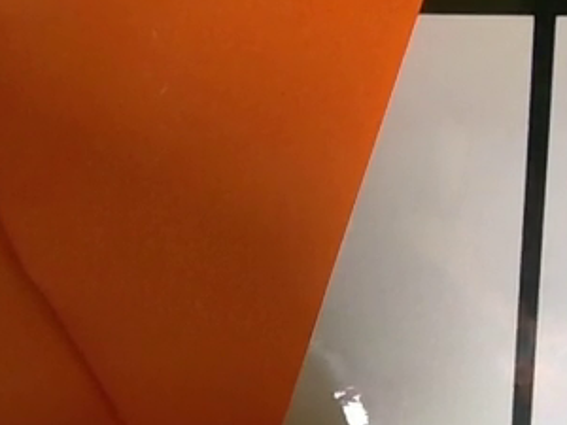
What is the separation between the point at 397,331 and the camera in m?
0.093

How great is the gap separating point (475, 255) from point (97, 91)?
0.052 metres

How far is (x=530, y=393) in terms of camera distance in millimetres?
106

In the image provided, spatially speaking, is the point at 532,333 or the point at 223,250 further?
the point at 532,333

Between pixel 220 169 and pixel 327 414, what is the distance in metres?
0.034

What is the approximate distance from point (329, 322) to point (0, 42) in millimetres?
46

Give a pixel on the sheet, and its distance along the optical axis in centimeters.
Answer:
[87, 123], 7.1 centimeters

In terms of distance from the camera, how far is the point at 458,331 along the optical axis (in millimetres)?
97

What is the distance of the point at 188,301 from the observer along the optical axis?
0.079m

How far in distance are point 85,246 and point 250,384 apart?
0.081ft

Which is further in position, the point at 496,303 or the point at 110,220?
the point at 496,303

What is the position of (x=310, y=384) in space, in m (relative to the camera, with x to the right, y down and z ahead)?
(0.003, 0.020, 0.088)

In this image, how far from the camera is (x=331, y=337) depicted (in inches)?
3.47

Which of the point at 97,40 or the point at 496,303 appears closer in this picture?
the point at 97,40

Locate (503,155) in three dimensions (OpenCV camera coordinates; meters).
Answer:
(0.029, -0.007, 0.095)

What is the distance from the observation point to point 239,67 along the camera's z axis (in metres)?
0.077

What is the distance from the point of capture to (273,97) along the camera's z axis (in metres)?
0.079

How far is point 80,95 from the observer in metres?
0.071
